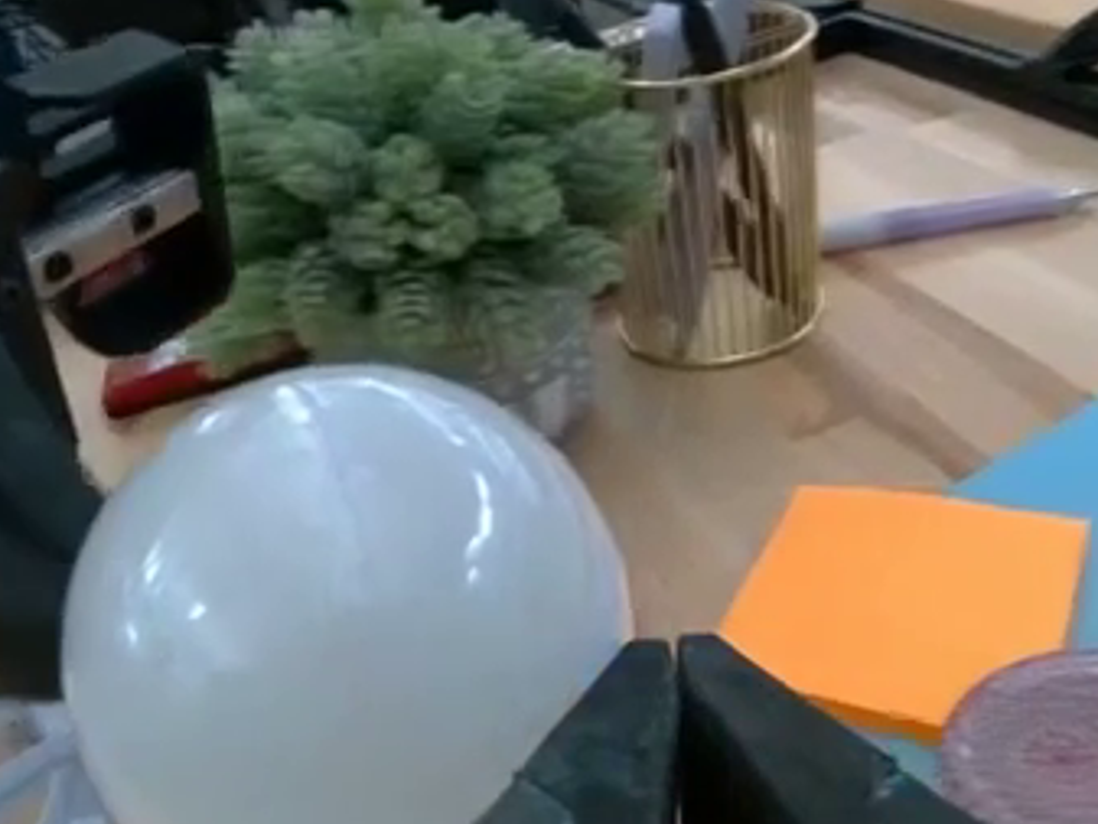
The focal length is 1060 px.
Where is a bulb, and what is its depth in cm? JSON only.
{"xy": [350, 604], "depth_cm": 11.8}
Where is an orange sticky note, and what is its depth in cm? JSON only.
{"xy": [907, 591], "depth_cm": 25.8}
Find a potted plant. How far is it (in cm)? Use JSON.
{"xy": [441, 170], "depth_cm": 27.9}
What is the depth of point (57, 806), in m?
0.27
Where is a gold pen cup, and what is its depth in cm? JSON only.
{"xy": [718, 284], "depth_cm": 36.5}
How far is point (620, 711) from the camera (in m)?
0.09
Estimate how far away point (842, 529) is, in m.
0.28
